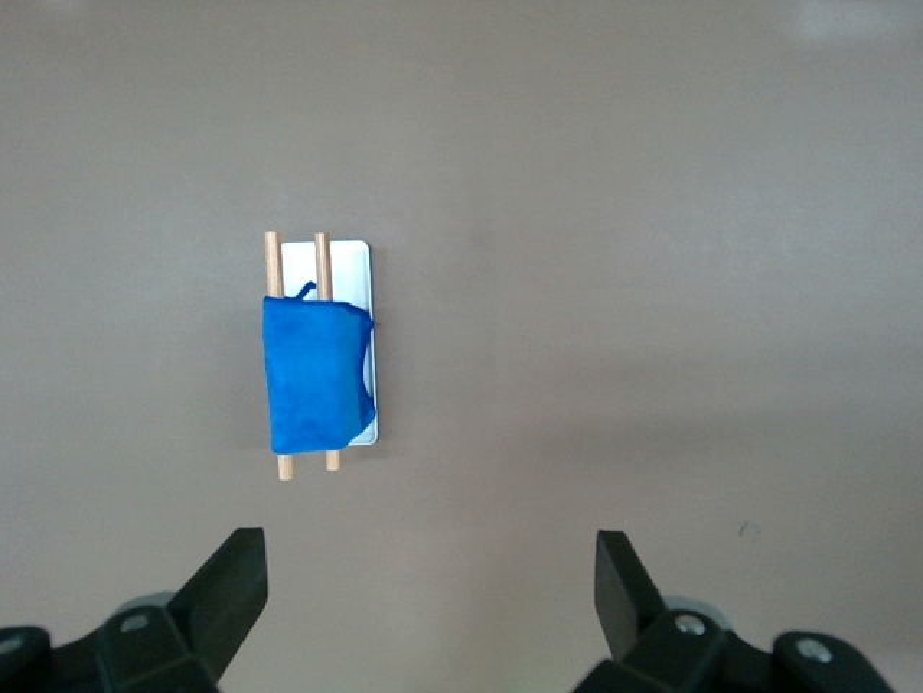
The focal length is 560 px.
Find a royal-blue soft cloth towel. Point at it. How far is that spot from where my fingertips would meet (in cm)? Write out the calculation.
Where the fingertips would meet: pixel (430, 564), depth ~ 16.4 cm
Royal-blue soft cloth towel: pixel (315, 340), depth ~ 54.4 cm
Forward = object depth - fingertip depth = 54.4 - 16.4 = 38.0 cm
Right of the fingertips ~ -13.6 cm
Down from the fingertips ~ -7.5 cm
Straight-line distance = sqrt(forward**2 + right**2 + down**2) = sqrt(38.0**2 + (-13.6)**2 + (-7.5)**2) = 41.1 cm
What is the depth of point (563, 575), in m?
0.689
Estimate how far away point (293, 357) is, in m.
0.537
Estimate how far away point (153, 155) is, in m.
0.646
